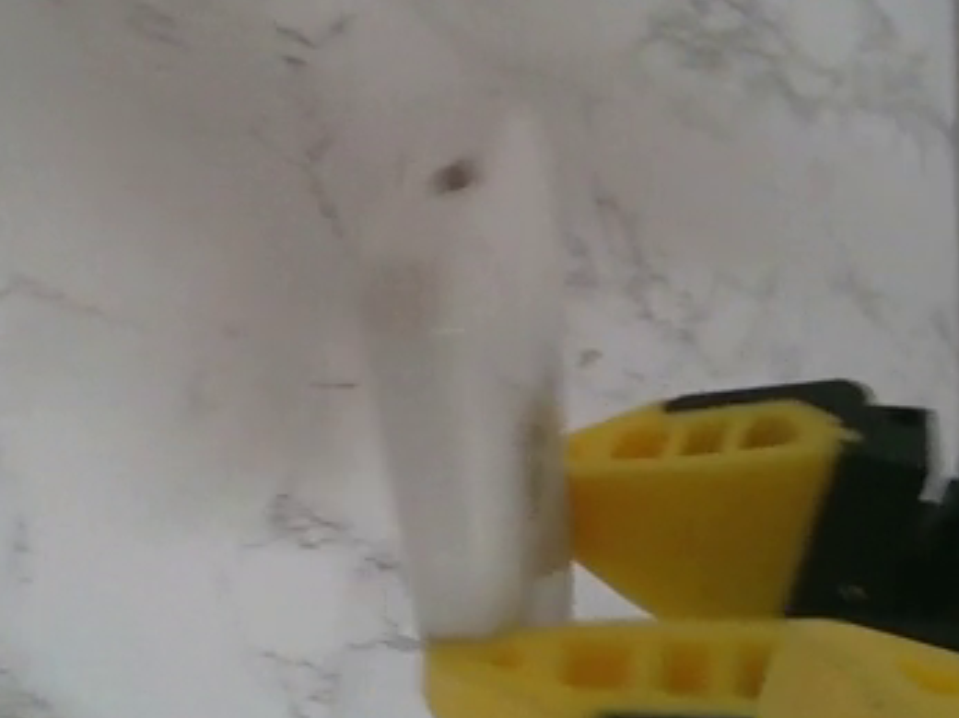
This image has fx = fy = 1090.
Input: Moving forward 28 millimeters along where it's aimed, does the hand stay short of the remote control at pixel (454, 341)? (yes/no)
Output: yes
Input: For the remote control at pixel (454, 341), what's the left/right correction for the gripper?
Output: right: 13 millimeters
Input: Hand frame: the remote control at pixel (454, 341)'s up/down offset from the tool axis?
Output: up: 5 millimeters
